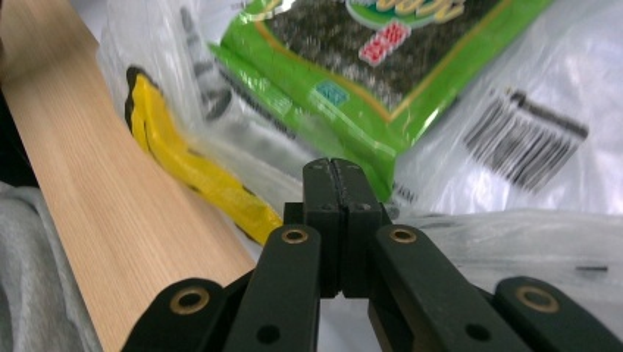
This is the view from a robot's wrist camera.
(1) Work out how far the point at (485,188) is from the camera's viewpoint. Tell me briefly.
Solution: Along the camera's viewing axis, the point at (485,188) is 11.5 cm out.
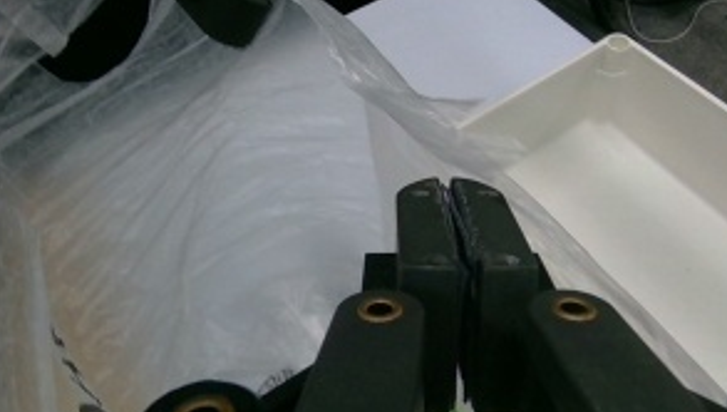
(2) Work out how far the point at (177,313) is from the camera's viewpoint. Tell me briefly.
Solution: Along the camera's viewing axis, the point at (177,313) is 43.1 cm out.
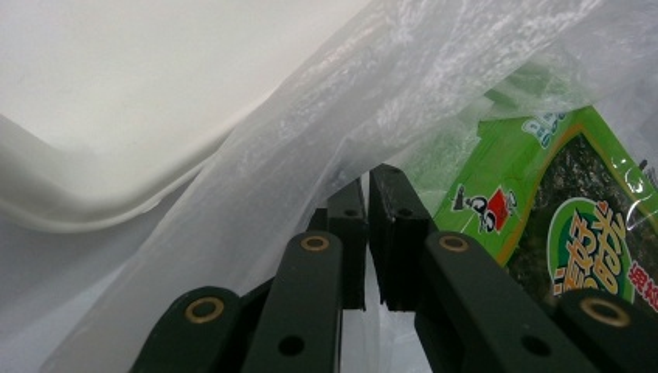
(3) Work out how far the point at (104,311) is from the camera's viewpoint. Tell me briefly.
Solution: Along the camera's viewing axis, the point at (104,311) is 8.2 cm out.
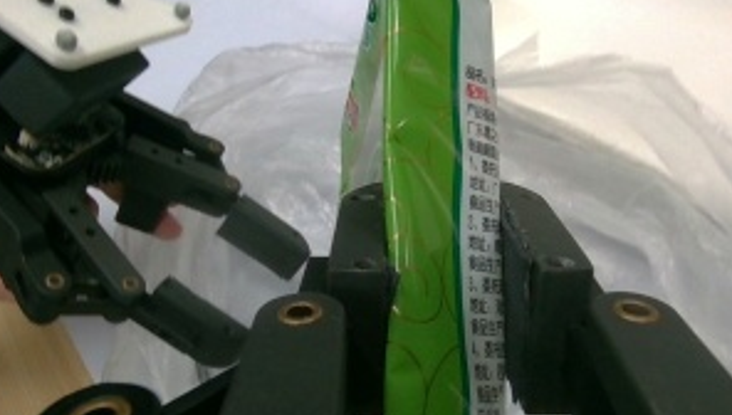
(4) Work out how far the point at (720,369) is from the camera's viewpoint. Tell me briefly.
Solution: Along the camera's viewing axis, the point at (720,369) is 5.9 cm out.
